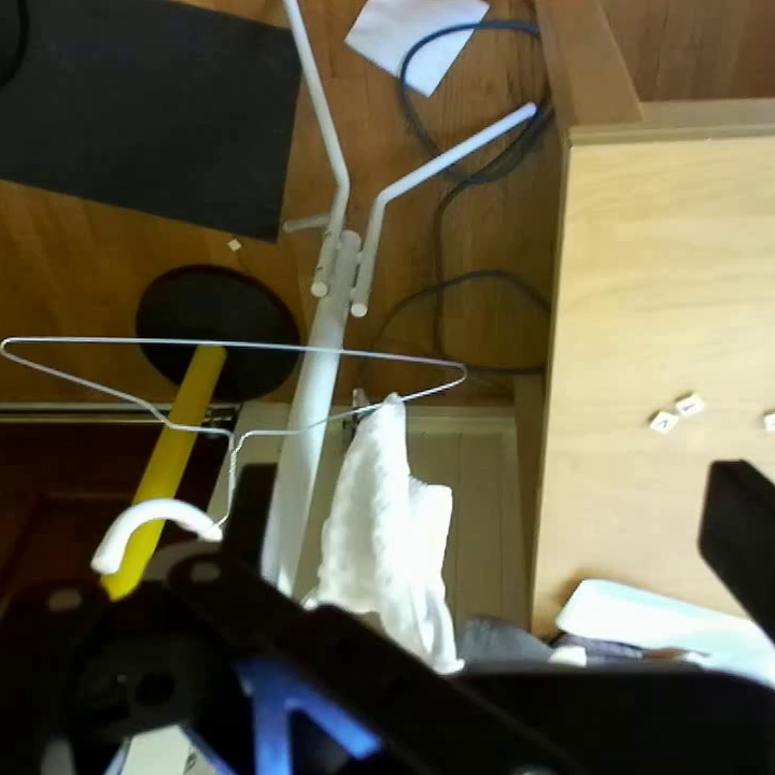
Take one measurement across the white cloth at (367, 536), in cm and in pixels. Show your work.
True size ≈ 10.3 cm
Edge pixels: (322, 539), (448, 531)
Size in pixels = sqrt((448 - 322)^2 + (539 - 531)^2) = 126 px
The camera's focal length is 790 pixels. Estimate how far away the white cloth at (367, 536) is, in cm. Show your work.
Distance = focal length * true size / size in pixels = 790 * 10.3 / 126 = 64.6 cm
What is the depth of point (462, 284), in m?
1.513
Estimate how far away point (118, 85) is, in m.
1.332
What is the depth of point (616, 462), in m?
0.771
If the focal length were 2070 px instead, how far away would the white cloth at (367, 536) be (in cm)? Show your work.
Distance = focal length * true size / size in pixels = 2070 * 10.3 / 126 = 169.2 cm
